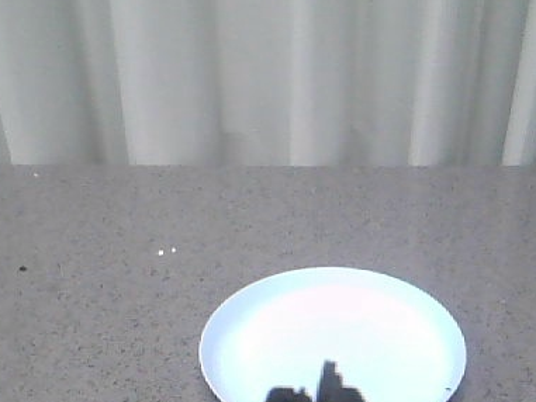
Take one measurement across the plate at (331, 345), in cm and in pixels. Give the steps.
True size ~ 18.4 cm
Edge pixels: (202, 337), (465, 362)
Apparent size = sqrt((465 - 202)**2 + (362 - 337)**2) = 264 px
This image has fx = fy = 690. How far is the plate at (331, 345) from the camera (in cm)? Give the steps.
Depth = focal length * true size / apparent size = 690 * 18.4 / 264 = 48.1 cm
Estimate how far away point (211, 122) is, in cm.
75.7
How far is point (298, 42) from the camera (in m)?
0.698
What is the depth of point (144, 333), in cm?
52.5
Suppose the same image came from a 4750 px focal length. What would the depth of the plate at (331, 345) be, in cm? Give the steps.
Depth = focal length * true size / apparent size = 4750 * 18.4 / 264 = 331.1 cm
